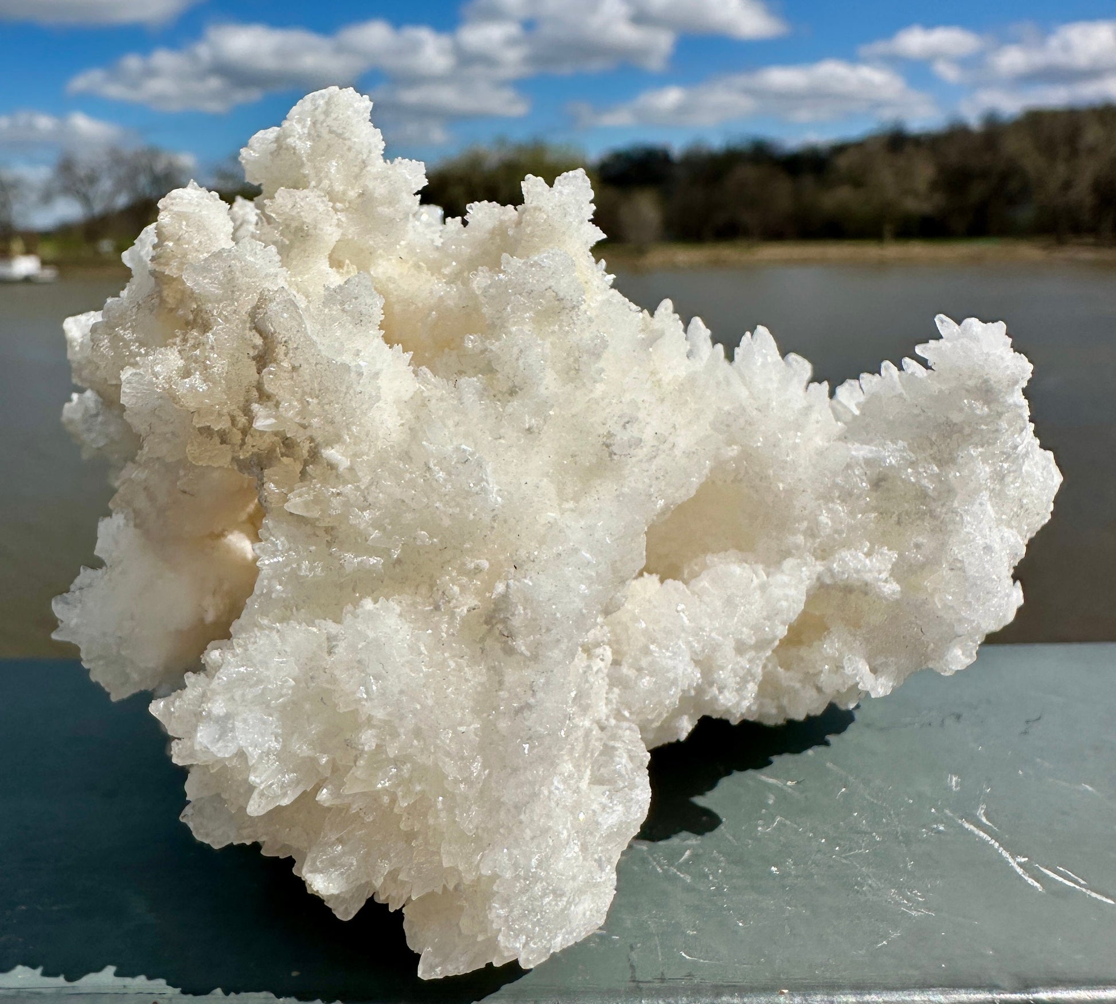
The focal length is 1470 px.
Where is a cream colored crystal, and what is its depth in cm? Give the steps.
Location: (501, 533)
Endpoints: (118, 494), (1017, 588)
Apparent size = √((1017 − 118)² + (588 − 494)²) = 904 px
Actual size ≈ 10.0 cm
Distance from the camera = focal length × actual size / apparent size = 1470 × 10.0 / 904 = 16.3 cm
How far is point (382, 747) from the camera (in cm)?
14.9
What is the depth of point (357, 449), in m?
0.157
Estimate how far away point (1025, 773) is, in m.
0.200
